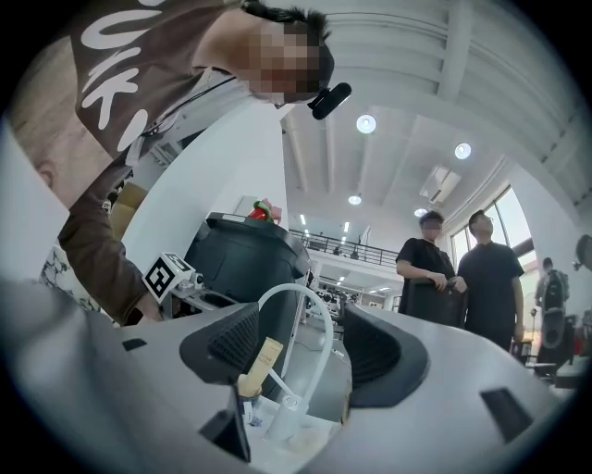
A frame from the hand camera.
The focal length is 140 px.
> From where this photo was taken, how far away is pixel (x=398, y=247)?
5.86 meters
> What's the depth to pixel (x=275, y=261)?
0.54 meters
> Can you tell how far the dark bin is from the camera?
0.53 meters
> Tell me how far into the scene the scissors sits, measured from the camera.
I can't spot any scissors.
